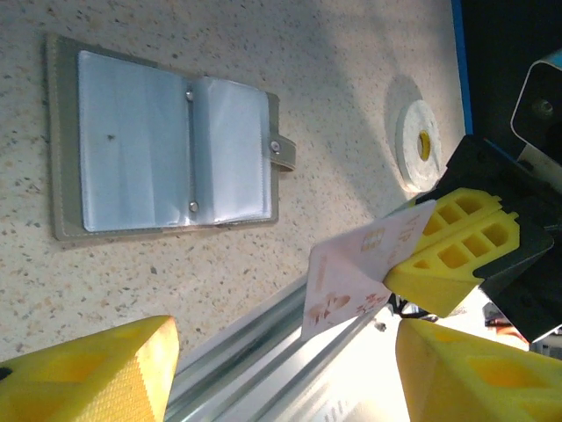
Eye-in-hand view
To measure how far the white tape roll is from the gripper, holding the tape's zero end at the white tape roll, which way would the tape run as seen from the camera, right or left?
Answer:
left
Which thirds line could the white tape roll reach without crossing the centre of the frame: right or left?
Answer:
right
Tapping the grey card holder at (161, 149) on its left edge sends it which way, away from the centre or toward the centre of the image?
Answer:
toward the centre
